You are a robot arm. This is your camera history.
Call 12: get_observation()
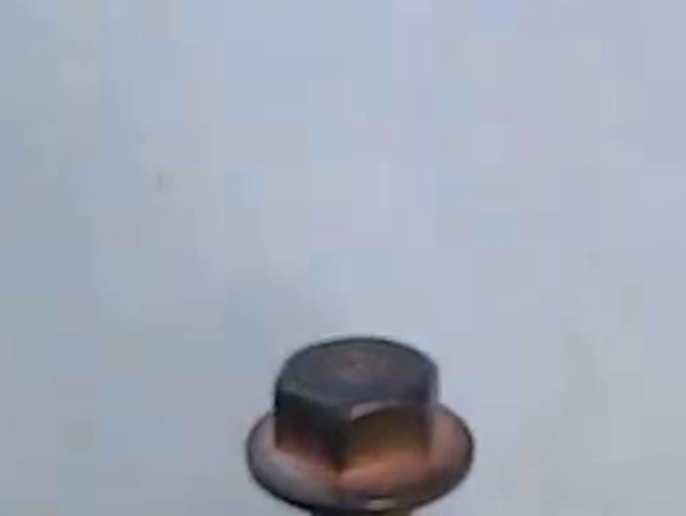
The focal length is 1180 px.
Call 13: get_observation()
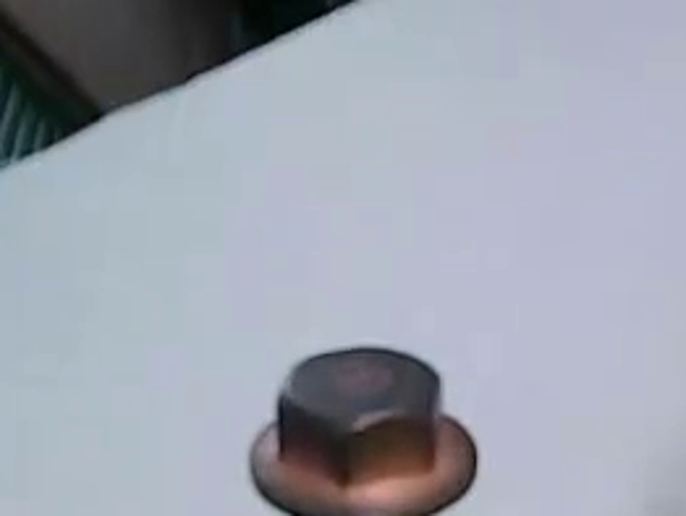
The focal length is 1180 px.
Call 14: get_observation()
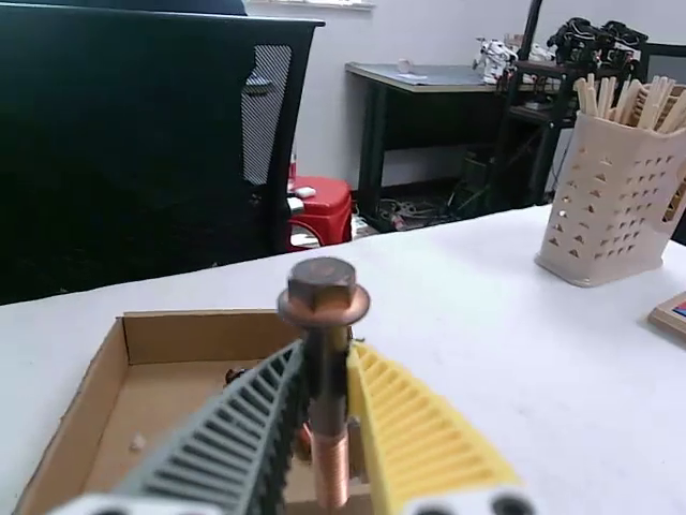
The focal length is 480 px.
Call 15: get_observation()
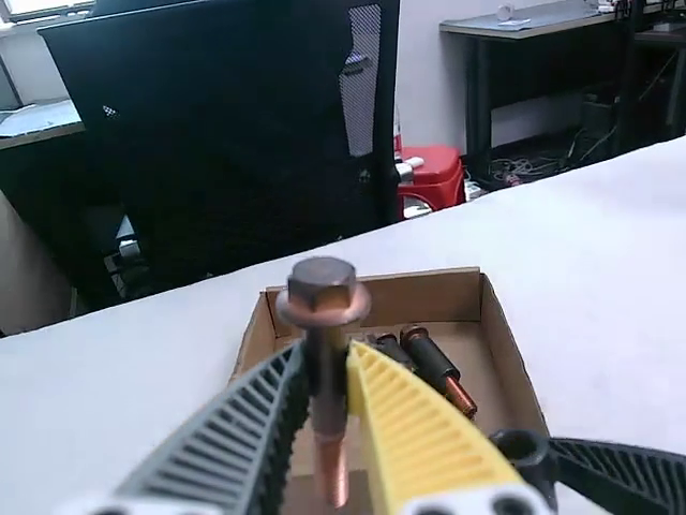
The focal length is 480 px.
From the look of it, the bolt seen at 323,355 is 4.7 in from the camera.
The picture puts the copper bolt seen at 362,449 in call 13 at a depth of 4.1 in.
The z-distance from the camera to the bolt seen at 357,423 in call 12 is 4.1 in.
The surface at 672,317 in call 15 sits 15.4 in from the camera.
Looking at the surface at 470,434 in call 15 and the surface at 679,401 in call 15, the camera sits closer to the surface at 470,434 in call 15.
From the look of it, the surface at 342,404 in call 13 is 4.2 in from the camera.
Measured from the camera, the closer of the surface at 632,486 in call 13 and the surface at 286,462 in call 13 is the surface at 286,462 in call 13.
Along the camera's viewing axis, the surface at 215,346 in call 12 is 6.6 in out.
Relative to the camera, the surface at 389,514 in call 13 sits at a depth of 4.1 in.
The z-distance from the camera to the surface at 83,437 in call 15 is 10.9 in.
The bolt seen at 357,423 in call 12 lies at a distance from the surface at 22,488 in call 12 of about 3.1 in.
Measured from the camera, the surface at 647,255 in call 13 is 11.2 in away.
